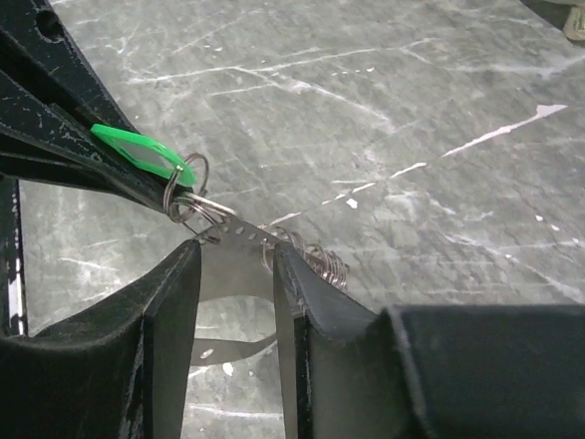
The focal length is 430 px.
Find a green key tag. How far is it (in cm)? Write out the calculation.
Location: (142, 150)
Edges: (92, 127), (196, 178)
Span in the image = sqrt((196 - 92)^2 + (178 - 127)^2) = 116 px
Actual span ≈ 3.8 cm
Distance from the camera = focal length * actual span / span in the image = 430 * 3.8 / 116 = 14.1 cm
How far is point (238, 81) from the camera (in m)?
0.389
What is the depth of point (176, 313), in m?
0.105
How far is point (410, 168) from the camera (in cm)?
31.8
